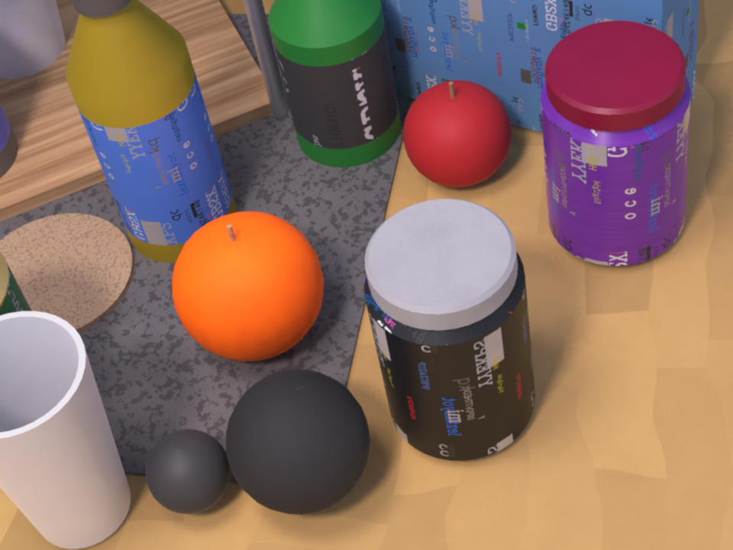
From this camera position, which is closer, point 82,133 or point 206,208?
point 206,208

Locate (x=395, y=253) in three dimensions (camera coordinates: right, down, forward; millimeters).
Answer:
(13, -9, 610)

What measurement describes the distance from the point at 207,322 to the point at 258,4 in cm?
19.9

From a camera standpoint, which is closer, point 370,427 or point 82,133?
point 370,427

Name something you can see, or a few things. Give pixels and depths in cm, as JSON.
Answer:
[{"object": "ball", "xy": [187, 471], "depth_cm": 64.6}]

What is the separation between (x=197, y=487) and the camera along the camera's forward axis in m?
0.65

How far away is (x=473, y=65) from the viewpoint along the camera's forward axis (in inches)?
31.14

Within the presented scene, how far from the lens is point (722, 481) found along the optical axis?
64.8cm

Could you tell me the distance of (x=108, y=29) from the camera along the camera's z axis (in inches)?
26.57

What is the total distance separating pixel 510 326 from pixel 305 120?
9.13 inches

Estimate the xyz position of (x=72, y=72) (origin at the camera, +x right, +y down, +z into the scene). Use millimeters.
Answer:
(-146, -100, 697)

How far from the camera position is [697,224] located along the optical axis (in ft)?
2.46

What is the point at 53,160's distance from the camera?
0.83 meters

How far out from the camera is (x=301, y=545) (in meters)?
0.66

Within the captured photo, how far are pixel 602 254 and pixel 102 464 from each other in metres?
0.28

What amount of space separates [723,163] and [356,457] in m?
0.28

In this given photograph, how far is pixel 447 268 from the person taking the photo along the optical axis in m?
0.60
